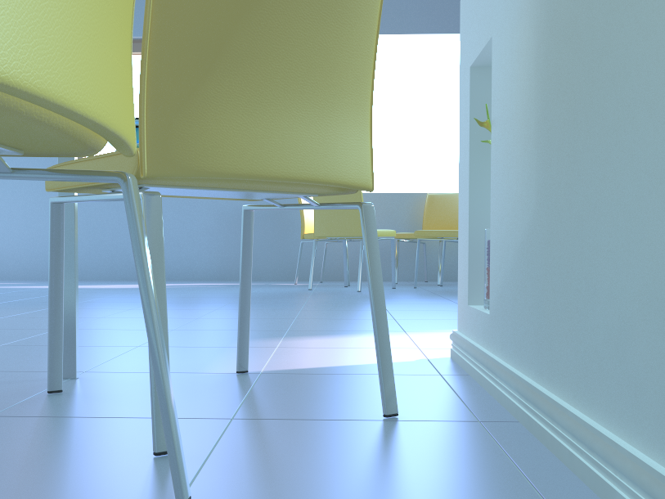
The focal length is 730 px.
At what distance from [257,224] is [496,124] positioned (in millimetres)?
4705

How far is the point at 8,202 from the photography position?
19.4ft

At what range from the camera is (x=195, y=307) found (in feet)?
10.0

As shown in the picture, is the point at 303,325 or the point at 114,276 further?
the point at 114,276

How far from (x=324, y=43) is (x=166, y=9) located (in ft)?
0.74

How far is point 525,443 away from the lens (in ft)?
2.98

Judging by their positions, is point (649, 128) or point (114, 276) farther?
point (114, 276)

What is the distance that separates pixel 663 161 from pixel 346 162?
1.64 feet

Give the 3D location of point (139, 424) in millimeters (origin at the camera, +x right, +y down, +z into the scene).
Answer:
(-267, 243, 989)

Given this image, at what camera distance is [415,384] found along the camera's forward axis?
1.32 meters

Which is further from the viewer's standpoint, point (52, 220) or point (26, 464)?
point (52, 220)

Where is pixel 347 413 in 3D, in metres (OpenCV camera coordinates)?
(0.02, 0.24, 1.07)

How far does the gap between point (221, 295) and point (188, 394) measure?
2.74 meters

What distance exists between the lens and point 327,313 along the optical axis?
9.20 feet

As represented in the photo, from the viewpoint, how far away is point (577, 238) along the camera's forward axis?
83 cm

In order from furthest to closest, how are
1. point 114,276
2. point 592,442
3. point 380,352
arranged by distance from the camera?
point 114,276
point 380,352
point 592,442

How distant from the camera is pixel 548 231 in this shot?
3.09 ft

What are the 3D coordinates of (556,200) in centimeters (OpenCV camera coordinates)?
(28, -6, 91)

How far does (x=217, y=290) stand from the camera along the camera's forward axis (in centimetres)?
441

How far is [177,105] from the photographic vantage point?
0.90 meters

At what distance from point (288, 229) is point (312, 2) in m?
4.92

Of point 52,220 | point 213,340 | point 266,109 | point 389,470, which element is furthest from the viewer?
point 213,340

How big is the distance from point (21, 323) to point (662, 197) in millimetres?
2209
